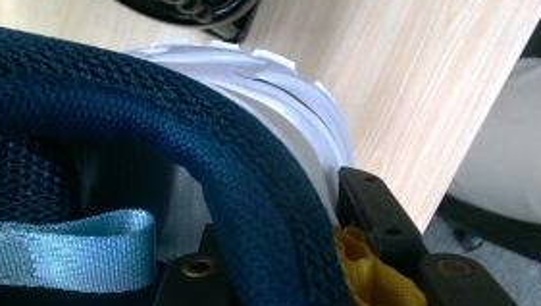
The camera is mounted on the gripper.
Prompt: Nearer to camera: point (x=505, y=51), or point (x=320, y=258)?
A) point (x=505, y=51)
B) point (x=320, y=258)
Response: B)

Prompt: Point (x=295, y=120) is it farther from camera than point (x=522, y=122)?
A) Yes
B) No
Response: B)

Prompt: Can you tell how far point (x=262, y=241) is from the camera?
A) 10.0 centimetres
B) 6.4 centimetres
Response: B)

Prompt: Measure how far point (x=91, y=95) and point (x=295, y=120) are from each other.
A) 8.2 centimetres
B) 5.0 centimetres
Response: B)

Prompt: Tell me the distance from the camera to point (x=91, y=95).
A) 12.7 centimetres
B) 3.4 centimetres
C) 6.6 centimetres
D) 1.8 centimetres
Response: C)

Prompt: Estimate how far point (x=262, y=241) lies from point (x=522, y=122) in the physical scene.
A) 51.4 centimetres
B) 109.8 centimetres
Response: A)

